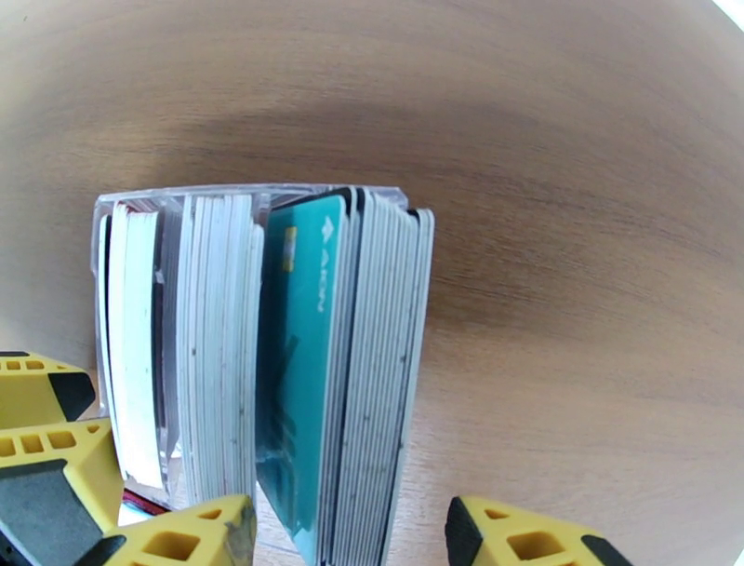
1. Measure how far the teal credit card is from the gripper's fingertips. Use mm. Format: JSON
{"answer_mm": 67}
